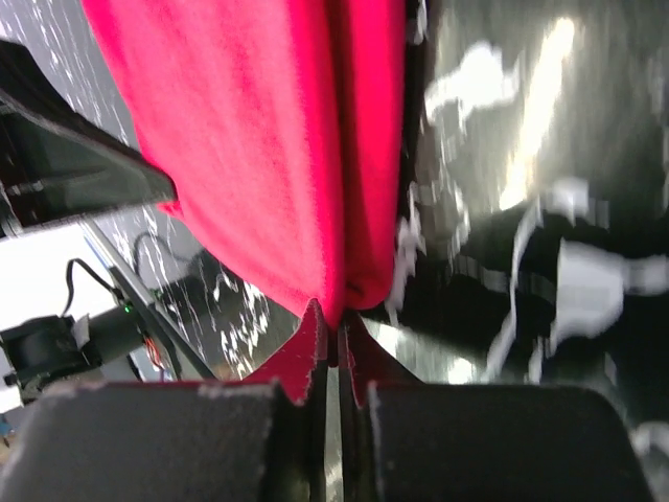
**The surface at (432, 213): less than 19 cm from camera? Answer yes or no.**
yes

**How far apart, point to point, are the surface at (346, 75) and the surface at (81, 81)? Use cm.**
31.9 cm

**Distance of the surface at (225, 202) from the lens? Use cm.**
18.0 cm

